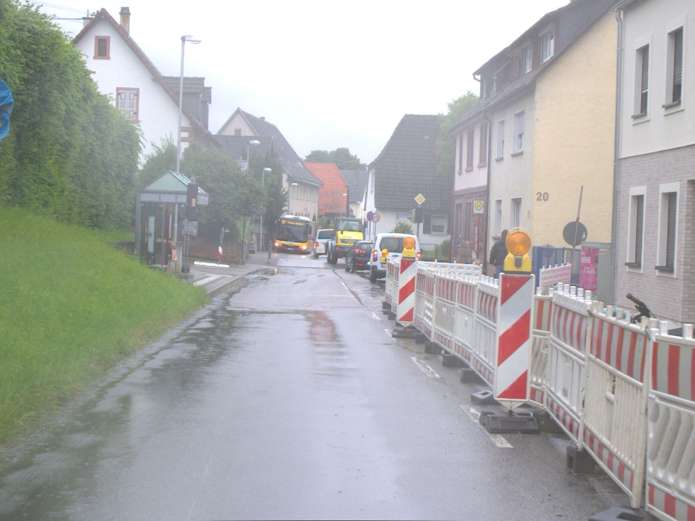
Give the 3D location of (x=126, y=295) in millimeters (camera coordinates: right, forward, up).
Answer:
(-3775, 25365, -596)

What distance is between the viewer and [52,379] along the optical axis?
522 inches

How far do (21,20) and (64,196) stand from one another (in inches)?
383

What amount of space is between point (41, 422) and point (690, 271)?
52.0 ft

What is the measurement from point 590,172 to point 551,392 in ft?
116

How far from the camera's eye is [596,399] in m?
10.0

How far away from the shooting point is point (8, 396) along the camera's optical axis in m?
11.3

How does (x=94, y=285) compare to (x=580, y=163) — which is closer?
(x=94, y=285)

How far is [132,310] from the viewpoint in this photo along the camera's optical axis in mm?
22513

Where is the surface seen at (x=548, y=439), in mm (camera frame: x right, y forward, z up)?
(1625, 12050, -1437)

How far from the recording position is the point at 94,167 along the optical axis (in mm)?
41822

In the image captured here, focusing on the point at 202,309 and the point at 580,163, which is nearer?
the point at 202,309

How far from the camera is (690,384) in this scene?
24.1ft

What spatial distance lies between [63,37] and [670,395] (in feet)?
80.4

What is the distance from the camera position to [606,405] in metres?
9.56

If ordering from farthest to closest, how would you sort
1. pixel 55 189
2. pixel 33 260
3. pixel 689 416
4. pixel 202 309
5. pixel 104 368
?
pixel 55 189, pixel 202 309, pixel 33 260, pixel 104 368, pixel 689 416

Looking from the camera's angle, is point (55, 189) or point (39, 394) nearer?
point (39, 394)

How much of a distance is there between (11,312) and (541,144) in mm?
33355

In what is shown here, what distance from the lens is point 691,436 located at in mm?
7389

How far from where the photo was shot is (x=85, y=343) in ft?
54.9

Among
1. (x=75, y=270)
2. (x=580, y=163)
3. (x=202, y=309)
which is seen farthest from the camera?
(x=580, y=163)

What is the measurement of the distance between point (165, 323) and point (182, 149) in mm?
46337

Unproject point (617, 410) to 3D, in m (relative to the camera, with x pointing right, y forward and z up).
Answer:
(1.65, 9.16, -0.92)
